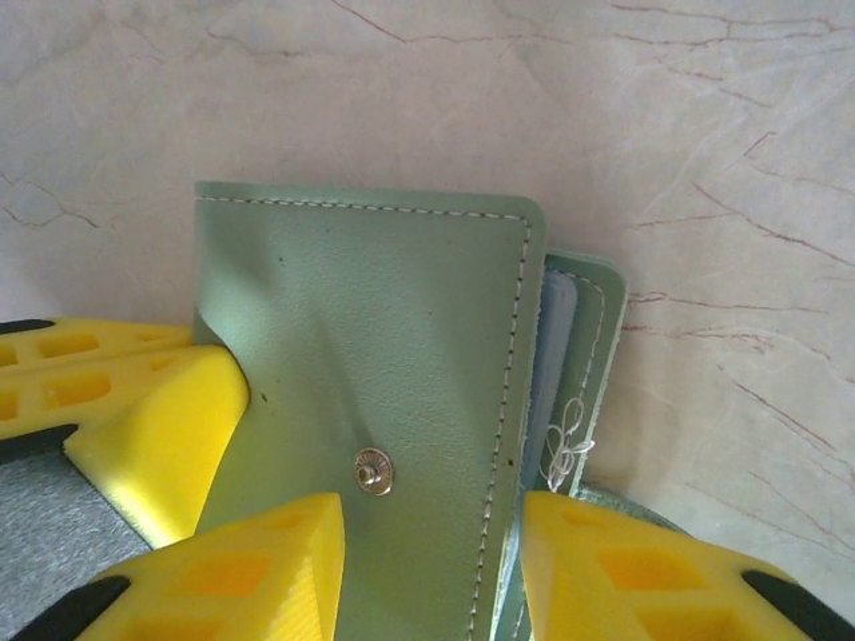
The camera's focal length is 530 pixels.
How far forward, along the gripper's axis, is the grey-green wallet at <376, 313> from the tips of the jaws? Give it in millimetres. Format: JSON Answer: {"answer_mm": 16}
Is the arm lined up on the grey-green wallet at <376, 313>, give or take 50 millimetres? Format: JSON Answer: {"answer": true}
